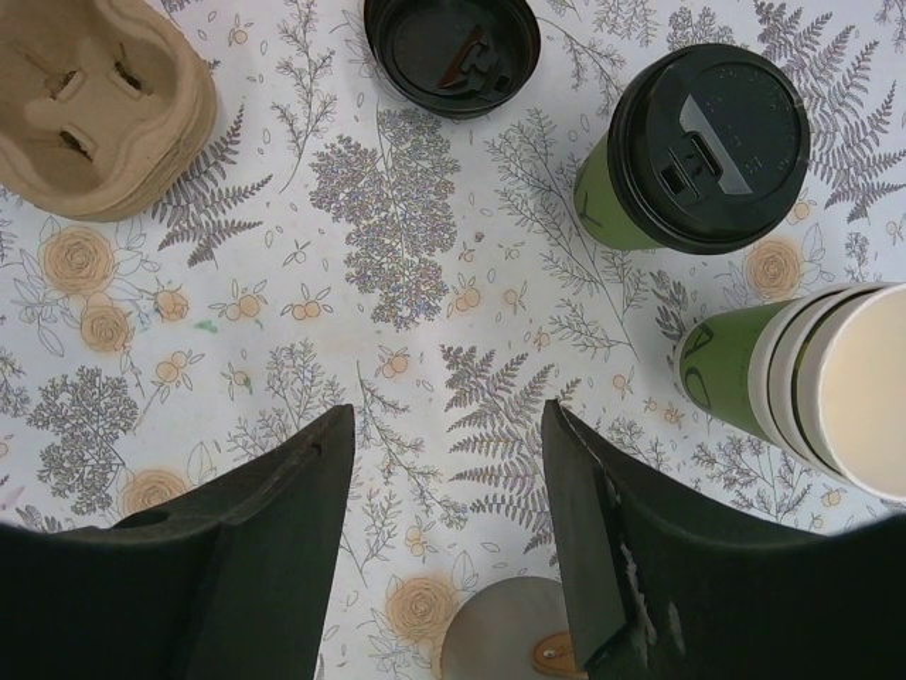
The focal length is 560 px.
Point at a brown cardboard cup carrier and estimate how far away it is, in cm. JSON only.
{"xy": [108, 98], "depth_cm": 28.9}
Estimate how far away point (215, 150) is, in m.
0.322
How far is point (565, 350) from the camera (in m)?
0.350
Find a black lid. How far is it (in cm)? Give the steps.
Location: (709, 148)
Edges: (709, 46), (709, 252)
Apparent size = 252 - 46 = 206 px
Physical size ≈ 8.6 cm
Depth = focal length × physical size / apparent size = 560 × 8.6 / 206 = 23.4 cm
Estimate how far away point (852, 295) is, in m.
0.229
